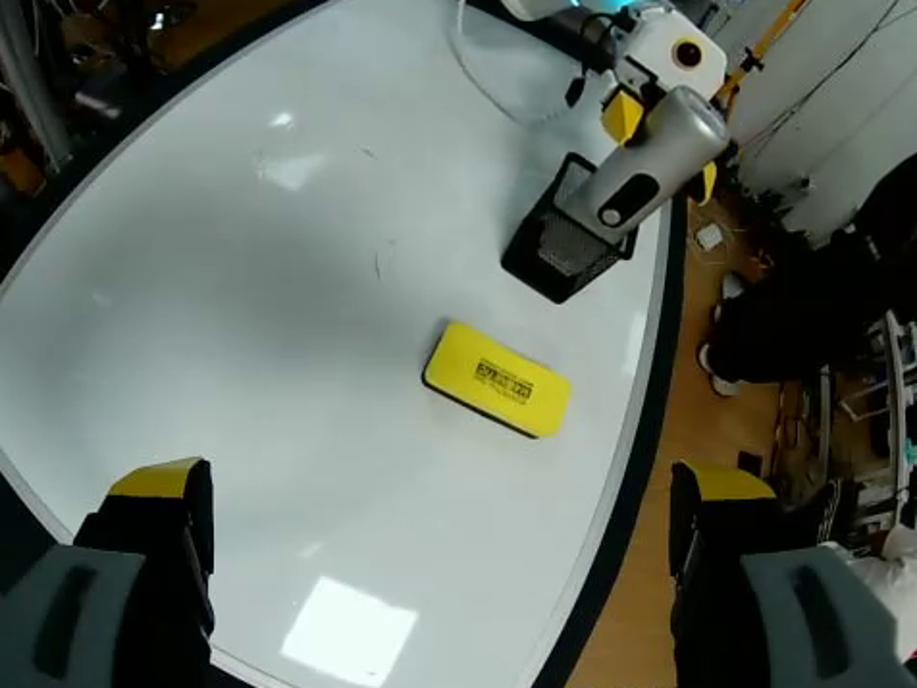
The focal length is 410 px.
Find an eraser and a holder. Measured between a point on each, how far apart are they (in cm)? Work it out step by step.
Eraser: at (494, 378), depth ≈ 29.3 cm
Holder: at (565, 236), depth ≈ 29.6 cm
Gap in the image plane ≈ 12.0 cm
Depth gap = 29.6 − 29.3 = 0.3 cm
Total distance = √(gap in the image plane² + depth gap²) = √(12.0² + 0.3²) = 12.0 cm
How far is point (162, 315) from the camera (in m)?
0.264
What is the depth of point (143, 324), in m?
0.255
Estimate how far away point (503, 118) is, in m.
0.459
